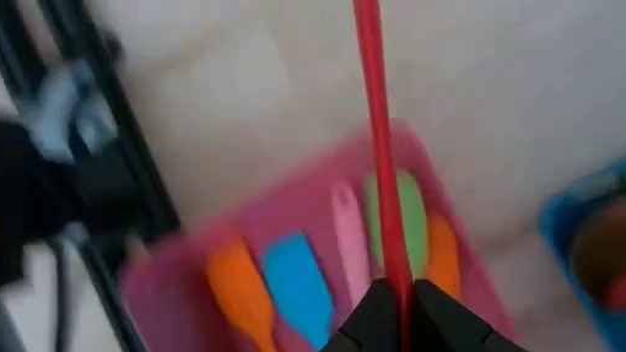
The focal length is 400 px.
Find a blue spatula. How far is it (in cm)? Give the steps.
Pixel: (298, 285)
Opposite edges: (275, 304), (327, 281)
Size in the image = sqrt((327 - 275)^2 + (304 - 281)^2) = 57 px
Real size ≈ 4.1 cm
Distance = focal length * real size / size in the image = 400 * 4.1 / 57 = 28.8 cm
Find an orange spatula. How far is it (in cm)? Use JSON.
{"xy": [246, 301], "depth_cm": 28.4}
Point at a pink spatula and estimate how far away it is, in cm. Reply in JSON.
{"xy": [351, 239], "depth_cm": 26.5}
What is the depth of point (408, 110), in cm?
24.9
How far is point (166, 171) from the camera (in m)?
0.29
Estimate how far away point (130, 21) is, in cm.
28.9
